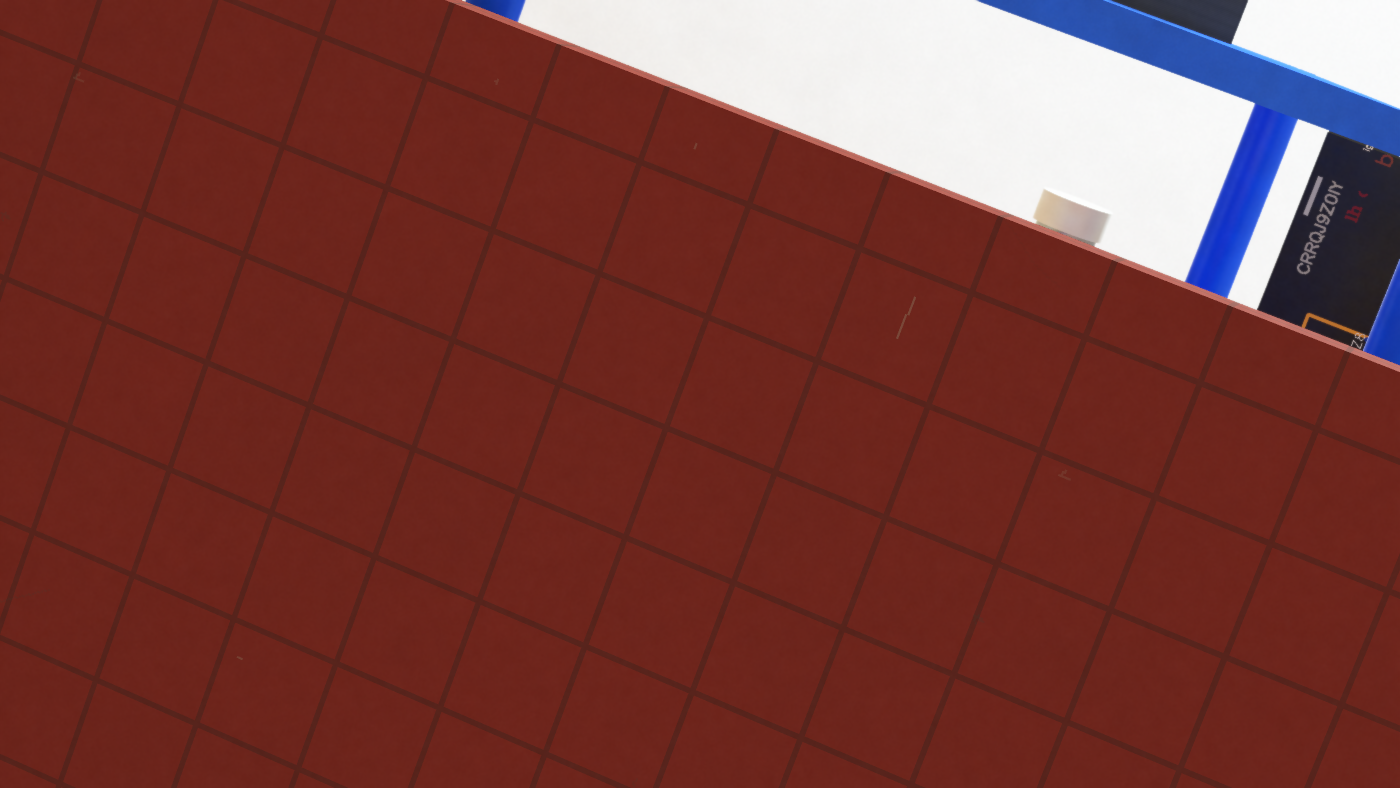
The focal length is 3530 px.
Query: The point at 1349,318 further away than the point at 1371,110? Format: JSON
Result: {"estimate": true}
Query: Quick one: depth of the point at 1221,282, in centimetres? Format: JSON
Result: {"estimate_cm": 120}
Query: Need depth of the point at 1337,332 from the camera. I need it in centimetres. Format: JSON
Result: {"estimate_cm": 133}
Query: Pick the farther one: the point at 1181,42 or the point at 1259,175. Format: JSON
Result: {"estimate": "point at 1259,175"}
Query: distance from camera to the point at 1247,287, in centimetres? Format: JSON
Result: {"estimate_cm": 412}
